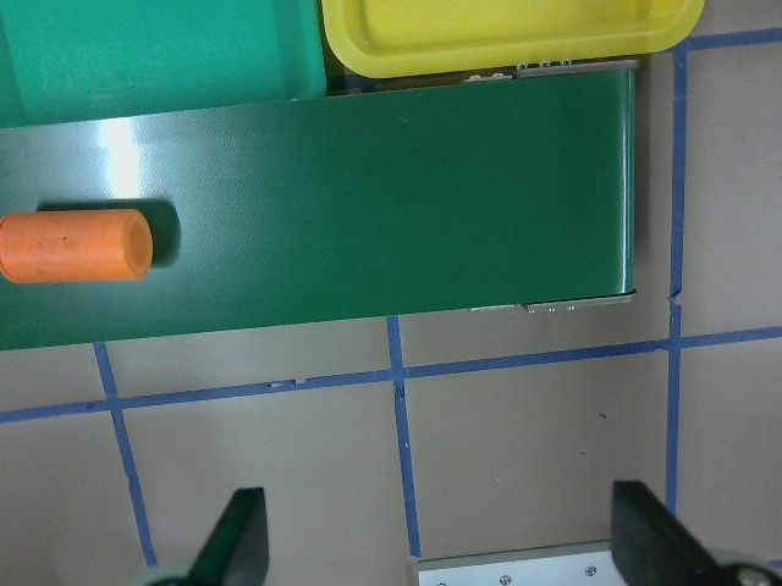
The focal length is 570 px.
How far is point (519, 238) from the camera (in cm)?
38.8
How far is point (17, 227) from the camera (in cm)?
35.5
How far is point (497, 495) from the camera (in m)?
0.520
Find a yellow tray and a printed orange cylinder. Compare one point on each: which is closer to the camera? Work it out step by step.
Yellow tray: pixel (381, 37), depth ~ 41.8 cm
Printed orange cylinder: pixel (80, 244), depth ~ 35.1 cm
Comparison: 35.1 < 41.8
Closer to the camera: printed orange cylinder
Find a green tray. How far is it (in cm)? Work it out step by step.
Position in the image: (471, 194)
Opposite edges: (306, 100), (326, 319)
Span in the image = sqrt((326 - 306)**2 + (319 - 100)**2) = 220 px
Physical span ~ 14.7 cm
Distance = focal length * physical span / span in the image = 570 * 14.7 / 220 = 38.1 cm
